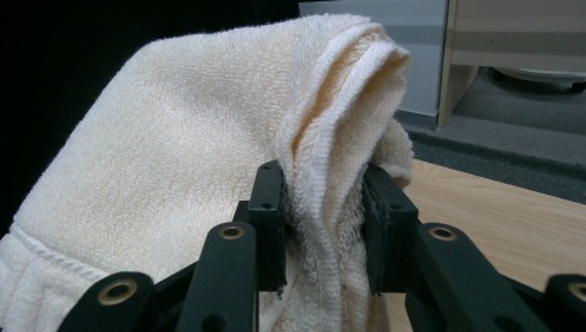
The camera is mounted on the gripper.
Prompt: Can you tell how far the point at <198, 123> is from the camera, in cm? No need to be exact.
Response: 11 cm

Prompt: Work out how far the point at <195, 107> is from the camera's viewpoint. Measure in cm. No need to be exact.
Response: 11 cm

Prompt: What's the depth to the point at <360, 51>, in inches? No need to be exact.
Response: 3 in

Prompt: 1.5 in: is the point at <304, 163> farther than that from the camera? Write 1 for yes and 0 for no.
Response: 1

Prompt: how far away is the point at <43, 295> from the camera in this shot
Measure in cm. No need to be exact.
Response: 11 cm

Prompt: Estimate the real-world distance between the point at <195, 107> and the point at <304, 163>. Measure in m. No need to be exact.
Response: 0.06 m

